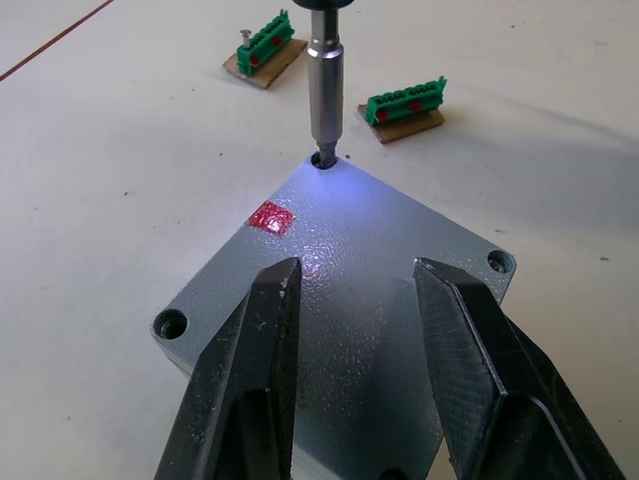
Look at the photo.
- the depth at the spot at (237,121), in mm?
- ~210mm
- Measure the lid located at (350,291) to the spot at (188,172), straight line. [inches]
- ~4.6in
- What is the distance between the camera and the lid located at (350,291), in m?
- ~0.108m
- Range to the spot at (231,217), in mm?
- ~179mm
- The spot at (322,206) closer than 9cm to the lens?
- No
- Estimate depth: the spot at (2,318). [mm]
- ~146mm
